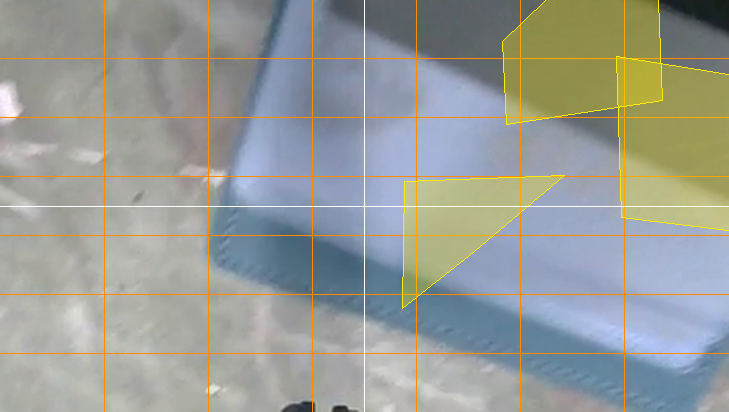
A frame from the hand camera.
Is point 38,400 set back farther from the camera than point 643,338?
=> yes
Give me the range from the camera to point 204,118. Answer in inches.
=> 7 inches
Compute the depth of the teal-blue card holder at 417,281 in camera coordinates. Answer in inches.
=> 7 inches
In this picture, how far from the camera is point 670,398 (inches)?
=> 7 inches
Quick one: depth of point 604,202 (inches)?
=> 6 inches
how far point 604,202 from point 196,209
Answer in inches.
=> 3 inches
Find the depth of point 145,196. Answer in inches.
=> 7 inches
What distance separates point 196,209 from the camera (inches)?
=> 7 inches
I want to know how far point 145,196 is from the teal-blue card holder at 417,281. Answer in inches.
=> 2 inches
